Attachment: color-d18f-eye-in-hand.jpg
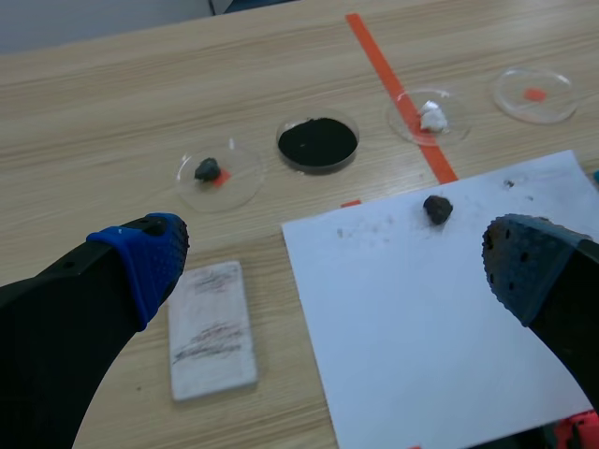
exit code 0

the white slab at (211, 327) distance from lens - 28.2 centimetres
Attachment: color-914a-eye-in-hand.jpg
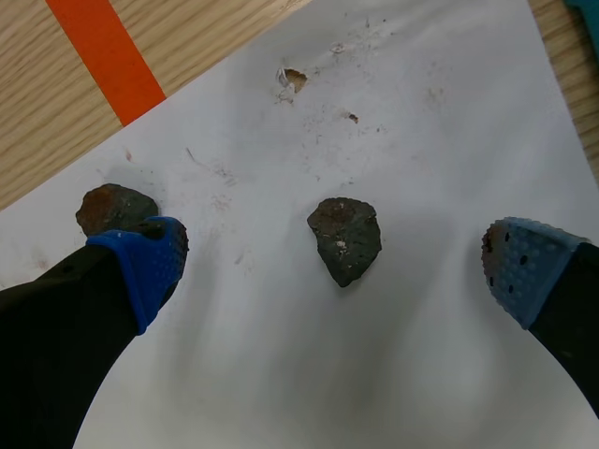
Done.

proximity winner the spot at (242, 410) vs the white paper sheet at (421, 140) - The white paper sheet at (421, 140)
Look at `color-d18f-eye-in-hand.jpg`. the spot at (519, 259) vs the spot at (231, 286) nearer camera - The spot at (519, 259)
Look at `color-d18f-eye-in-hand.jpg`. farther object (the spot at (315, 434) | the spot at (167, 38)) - The spot at (167, 38)
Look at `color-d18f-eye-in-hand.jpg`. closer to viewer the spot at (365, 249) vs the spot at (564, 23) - The spot at (365, 249)
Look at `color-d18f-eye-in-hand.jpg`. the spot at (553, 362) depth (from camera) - 27.2 centimetres
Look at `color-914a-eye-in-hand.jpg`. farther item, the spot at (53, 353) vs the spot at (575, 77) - The spot at (575, 77)
